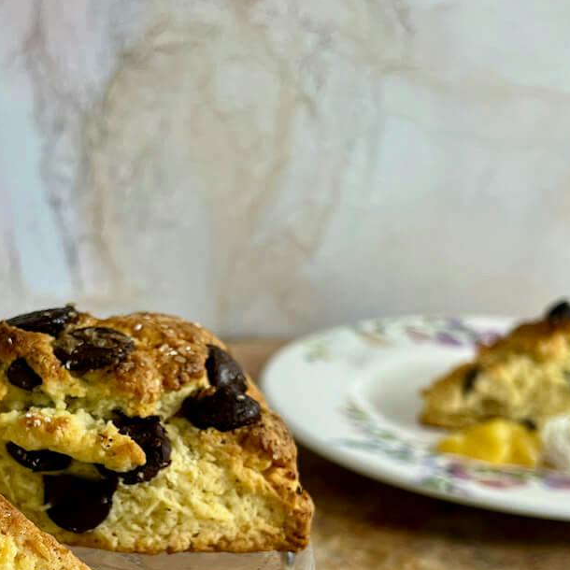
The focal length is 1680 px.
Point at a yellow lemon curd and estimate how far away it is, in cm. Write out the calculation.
Location: (495, 443)
Opposite edges: (436, 443), (540, 446)
Span in pixels = sqrt((540 - 436)**2 + (446 - 443)**2) = 104 px
Real span ~ 3.9 cm
Depth = focal length * real span / span in pixels = 1680 * 3.9 / 104 = 63.0 cm
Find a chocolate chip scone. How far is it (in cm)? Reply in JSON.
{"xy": [117, 431], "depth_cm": 43.4}
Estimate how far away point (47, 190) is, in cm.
70.5
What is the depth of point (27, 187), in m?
0.701
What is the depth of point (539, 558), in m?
0.572
